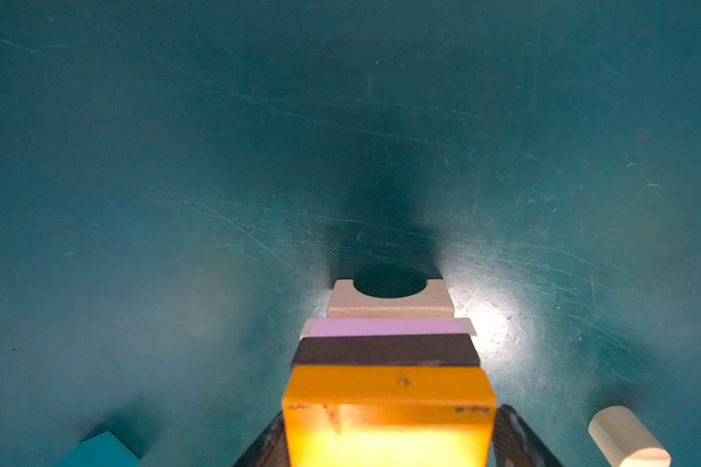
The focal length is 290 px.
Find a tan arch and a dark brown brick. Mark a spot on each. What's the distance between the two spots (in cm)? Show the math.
Tan arch: pixel (390, 305), depth: about 13.6 cm
Dark brown brick: pixel (383, 350), depth: about 9.9 cm
Gap in the image plane: about 0.8 cm
Depth gap = 13.6 - 9.9 = 3.7 cm
Distance = sqrt(gap in the image plane^2 + depth gap^2) = sqrt(0.8^2 + 3.7^2) = 3.8 cm
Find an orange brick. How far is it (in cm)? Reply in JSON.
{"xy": [388, 418], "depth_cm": 8.2}
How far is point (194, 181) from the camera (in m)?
0.143
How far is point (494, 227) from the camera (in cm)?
15.4
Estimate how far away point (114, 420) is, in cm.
19.7
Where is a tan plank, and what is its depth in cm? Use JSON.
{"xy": [470, 327], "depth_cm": 11.3}
